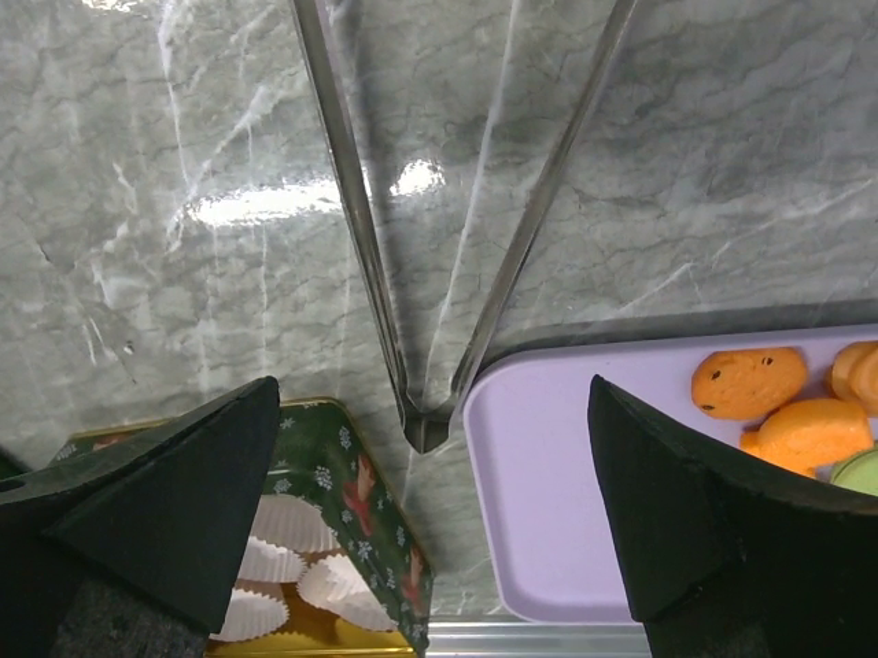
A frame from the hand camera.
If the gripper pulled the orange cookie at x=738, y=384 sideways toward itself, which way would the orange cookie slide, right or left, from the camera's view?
Left
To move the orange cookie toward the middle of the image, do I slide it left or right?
Left
